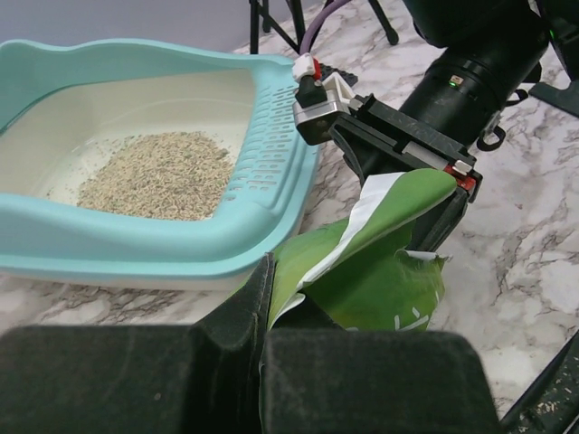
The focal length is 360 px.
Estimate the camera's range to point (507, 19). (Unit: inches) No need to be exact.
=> approximately 9 in
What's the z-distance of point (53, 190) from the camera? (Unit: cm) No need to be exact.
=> approximately 55 cm
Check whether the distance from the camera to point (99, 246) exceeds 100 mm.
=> yes
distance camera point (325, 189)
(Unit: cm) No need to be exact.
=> approximately 46 cm
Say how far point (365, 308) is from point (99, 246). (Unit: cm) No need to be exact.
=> approximately 26 cm
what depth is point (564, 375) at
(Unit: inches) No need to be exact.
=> approximately 12 in
